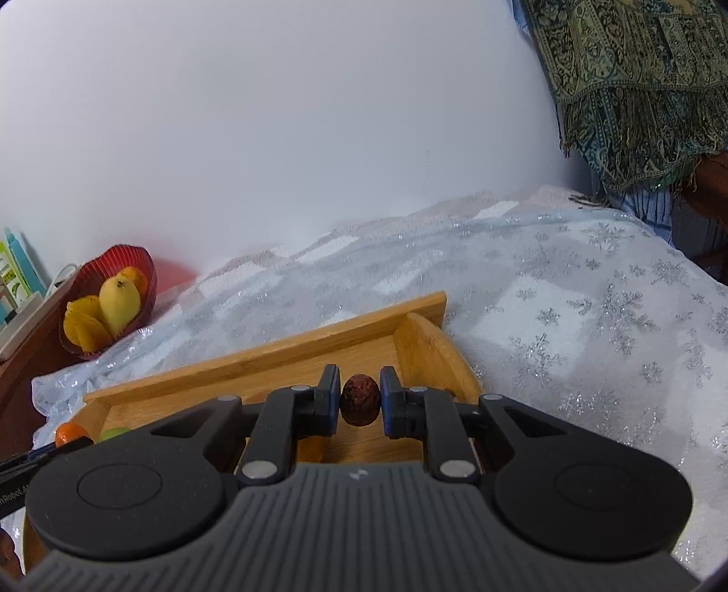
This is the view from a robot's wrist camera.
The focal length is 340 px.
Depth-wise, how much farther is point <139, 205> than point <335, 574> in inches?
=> Something like 19.0 in.
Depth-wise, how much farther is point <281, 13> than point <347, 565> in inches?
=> Something like 13.1 in.
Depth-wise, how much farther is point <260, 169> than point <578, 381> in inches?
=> Something like 13.3 in.
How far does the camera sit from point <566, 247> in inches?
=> Maybe 11.2 in.
